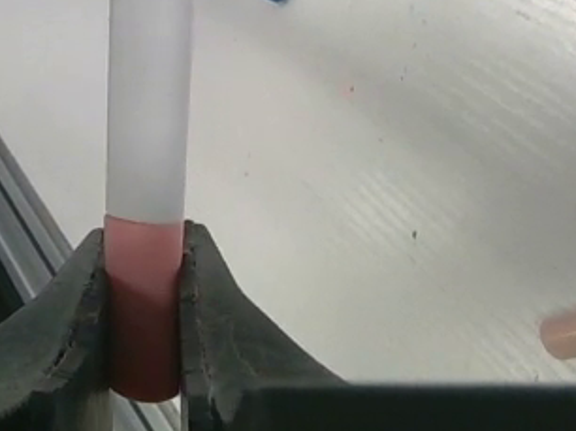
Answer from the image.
depth of the point at (x=311, y=337): 286 mm
the point at (x=554, y=85)-to-point at (x=208, y=51) depth gap: 95 mm
the point at (x=172, y=367) depth value: 120 mm
measured depth of the point at (x=102, y=305): 103 mm
the point at (x=38, y=256) range from camera: 404 mm
true distance the point at (x=356, y=44) to the point at (x=102, y=305): 196 mm
distance from camera to the point at (x=356, y=44): 277 mm
